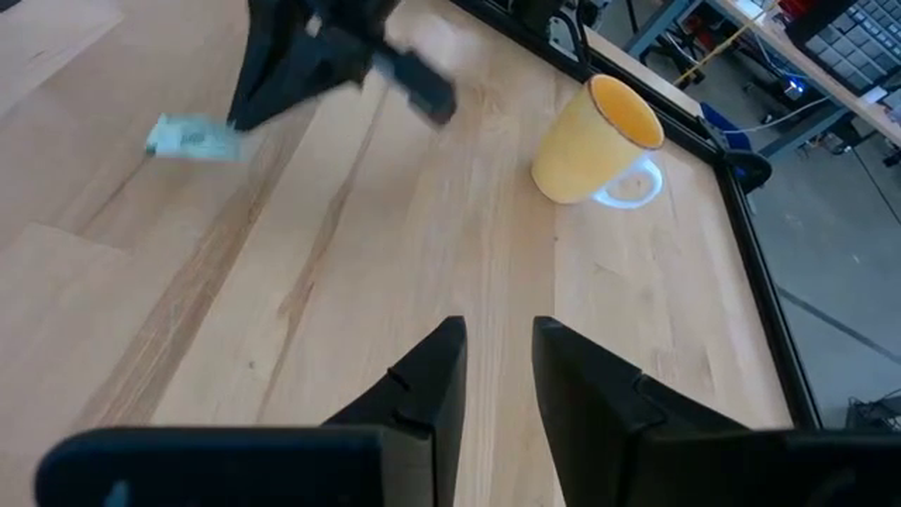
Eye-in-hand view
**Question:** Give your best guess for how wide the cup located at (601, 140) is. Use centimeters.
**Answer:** 10.1cm

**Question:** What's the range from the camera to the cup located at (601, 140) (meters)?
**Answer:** 0.378m

